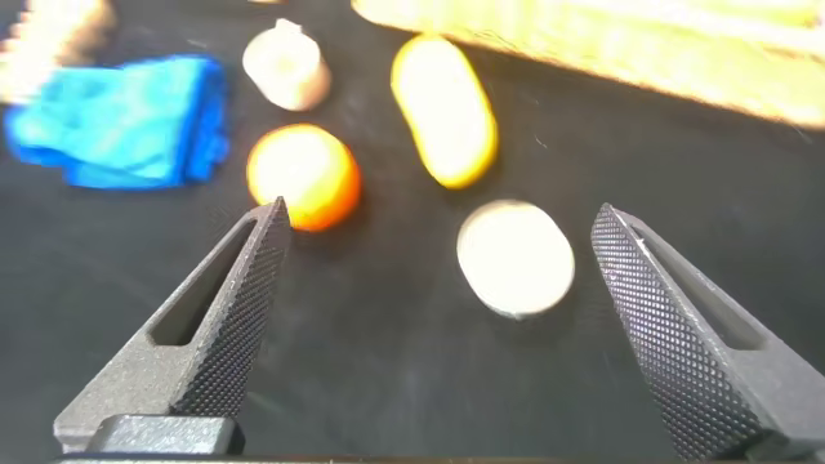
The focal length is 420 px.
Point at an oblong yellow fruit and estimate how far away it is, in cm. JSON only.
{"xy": [436, 85], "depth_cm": 30.1}
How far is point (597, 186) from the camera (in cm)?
30.3
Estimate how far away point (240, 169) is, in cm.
36.3
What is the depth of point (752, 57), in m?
0.268
